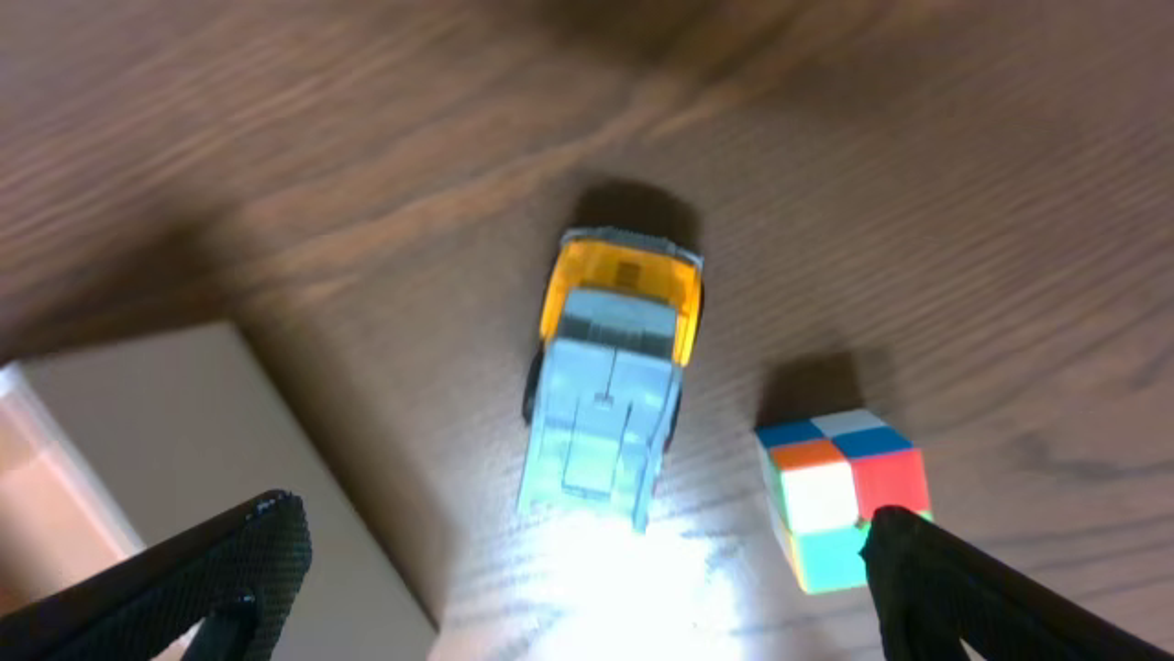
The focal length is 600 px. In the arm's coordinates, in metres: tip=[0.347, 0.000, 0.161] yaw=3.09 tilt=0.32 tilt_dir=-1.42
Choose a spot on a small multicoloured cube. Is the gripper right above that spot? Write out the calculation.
Small multicoloured cube: pixel (841, 465)
Spot straight below the gripper: (604, 403)
Offset right in the image ≈ 0.085 m
Offset up in the image ≈ -0.028 m
Image right, in the arm's axes = (cos(yaw), sin(yaw)) = (cos(3.09), sin(3.09)) = (-0.999, 0.052)
Image up, in the arm's axes = (-sin(yaw), cos(yaw)) = (-0.052, -0.999)
Move = offset right × image right + offset up × image up = 0.085 × (-0.999, 0.052) + (-0.028) × (-0.052, -0.999) = (-0.083, 0.032) m
New position = tip + move = (0.347, 0.000) + (-0.083, 0.032) = (0.264, 0.032) m
Distance to move = √((-0.083)² + 0.032²) = 0.089 m
Lined up (within 0.02 m)? 0.089 ≥ 0.02, so no
